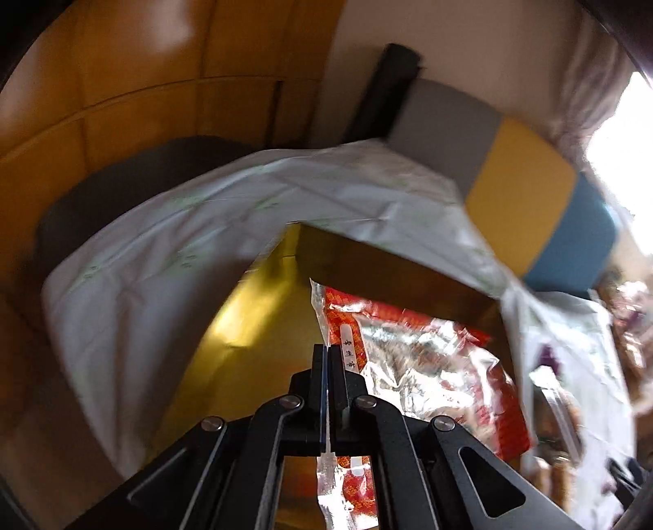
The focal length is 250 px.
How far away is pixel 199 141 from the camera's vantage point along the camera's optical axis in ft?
1.751

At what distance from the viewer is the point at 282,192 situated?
1.313 feet

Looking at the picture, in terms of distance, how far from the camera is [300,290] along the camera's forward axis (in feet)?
0.889

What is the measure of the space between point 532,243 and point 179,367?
3.610 ft

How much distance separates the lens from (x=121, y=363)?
0.161 m

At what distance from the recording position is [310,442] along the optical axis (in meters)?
0.063

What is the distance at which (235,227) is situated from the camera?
31.5 cm

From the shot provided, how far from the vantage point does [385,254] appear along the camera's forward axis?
0.868 feet

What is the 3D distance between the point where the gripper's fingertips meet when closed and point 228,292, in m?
0.153

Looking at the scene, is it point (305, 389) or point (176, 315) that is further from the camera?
point (176, 315)

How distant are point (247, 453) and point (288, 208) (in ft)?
1.178

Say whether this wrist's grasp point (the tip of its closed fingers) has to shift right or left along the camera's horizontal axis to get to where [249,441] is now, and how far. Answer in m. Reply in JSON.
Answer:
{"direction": "left", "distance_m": 0.020}

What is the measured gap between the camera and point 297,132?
111.4 cm

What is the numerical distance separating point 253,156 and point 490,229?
85.0 centimetres

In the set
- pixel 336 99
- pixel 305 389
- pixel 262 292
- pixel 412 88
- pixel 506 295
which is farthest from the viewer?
pixel 336 99

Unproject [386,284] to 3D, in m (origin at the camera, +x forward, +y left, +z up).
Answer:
(0.285, -0.072, -0.001)

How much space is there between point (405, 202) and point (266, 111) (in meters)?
0.779

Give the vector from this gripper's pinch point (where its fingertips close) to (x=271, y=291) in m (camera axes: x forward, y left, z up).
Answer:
(0.130, 0.055, 0.027)

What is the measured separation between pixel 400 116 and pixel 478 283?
77.1cm

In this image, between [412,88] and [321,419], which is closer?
[321,419]

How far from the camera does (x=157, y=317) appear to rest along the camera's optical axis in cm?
19.9

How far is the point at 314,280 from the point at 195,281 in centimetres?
13.3

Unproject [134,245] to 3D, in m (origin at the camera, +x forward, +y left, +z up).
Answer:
(0.254, 0.244, 0.050)

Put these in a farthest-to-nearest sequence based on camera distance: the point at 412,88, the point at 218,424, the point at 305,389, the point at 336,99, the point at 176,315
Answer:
the point at 336,99, the point at 412,88, the point at 176,315, the point at 305,389, the point at 218,424

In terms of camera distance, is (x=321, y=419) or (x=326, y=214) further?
(x=326, y=214)

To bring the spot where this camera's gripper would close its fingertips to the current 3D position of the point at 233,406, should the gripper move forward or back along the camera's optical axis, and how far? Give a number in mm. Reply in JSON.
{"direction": "forward", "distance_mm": 43}

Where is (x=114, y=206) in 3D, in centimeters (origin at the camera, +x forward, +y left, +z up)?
(31.0, 36.7, 13.6)
